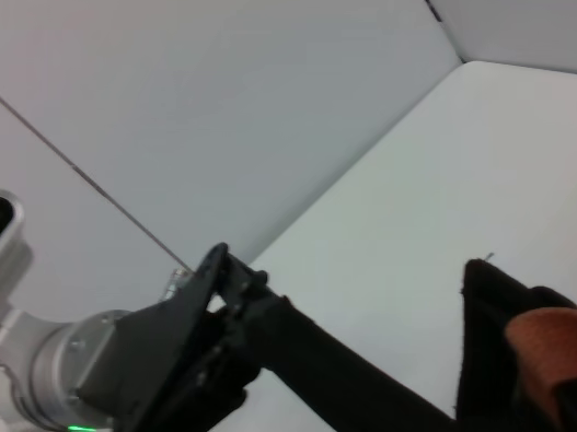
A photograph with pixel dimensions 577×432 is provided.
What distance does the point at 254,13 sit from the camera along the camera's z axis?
27.78 inches

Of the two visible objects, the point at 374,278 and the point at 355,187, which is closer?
the point at 374,278

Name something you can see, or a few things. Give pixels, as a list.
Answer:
- bag (483, 398)

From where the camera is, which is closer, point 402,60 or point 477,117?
point 477,117

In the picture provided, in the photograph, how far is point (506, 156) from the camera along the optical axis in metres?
0.59

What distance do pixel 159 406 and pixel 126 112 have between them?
18.22 inches

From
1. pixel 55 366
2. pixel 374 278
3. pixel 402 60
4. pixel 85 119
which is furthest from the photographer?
pixel 402 60

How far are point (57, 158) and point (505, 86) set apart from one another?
0.46 m

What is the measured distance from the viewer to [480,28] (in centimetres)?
71.6

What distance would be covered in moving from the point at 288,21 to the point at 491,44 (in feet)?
0.72

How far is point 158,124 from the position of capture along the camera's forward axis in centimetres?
70.5

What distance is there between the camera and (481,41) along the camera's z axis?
0.73 metres

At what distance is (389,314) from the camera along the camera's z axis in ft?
1.77

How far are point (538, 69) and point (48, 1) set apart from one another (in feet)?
1.56

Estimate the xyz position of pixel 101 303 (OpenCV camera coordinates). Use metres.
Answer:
(-0.205, 0.096, 0.739)

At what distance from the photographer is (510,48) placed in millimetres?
693

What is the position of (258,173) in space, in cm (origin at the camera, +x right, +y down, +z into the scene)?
(-3.4, -4.9, 76.3)

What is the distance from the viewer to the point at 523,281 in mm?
473
